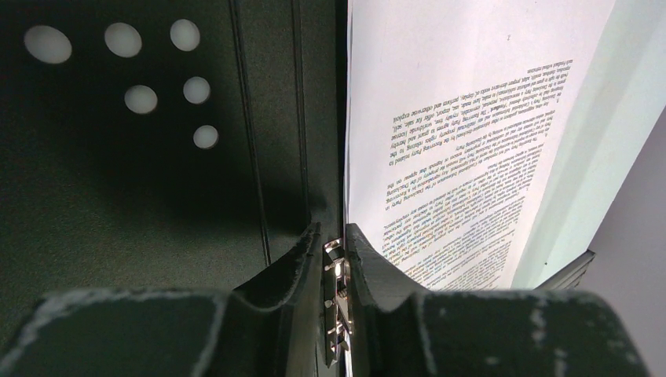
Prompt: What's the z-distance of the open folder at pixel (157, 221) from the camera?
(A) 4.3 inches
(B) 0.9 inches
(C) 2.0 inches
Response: A

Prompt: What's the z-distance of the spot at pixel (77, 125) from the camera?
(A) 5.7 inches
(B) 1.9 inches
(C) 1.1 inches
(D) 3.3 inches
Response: D

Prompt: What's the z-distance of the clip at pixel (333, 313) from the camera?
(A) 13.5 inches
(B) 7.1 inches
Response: B

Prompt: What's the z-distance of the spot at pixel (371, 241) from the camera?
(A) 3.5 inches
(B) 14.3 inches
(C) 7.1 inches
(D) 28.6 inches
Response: C

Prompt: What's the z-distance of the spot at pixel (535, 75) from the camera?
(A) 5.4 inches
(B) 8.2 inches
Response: B

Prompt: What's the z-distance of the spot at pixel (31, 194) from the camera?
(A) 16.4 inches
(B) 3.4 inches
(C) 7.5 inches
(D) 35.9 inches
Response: B

